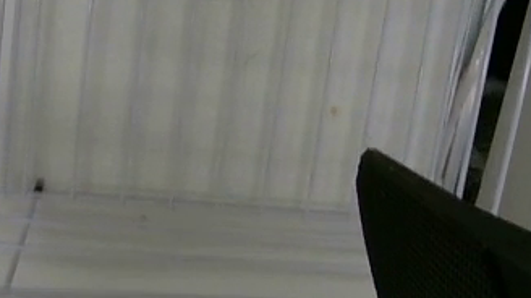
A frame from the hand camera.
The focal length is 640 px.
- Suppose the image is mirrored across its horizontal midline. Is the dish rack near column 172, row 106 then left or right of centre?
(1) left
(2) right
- (1)
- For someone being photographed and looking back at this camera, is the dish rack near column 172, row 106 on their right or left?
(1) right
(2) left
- (1)
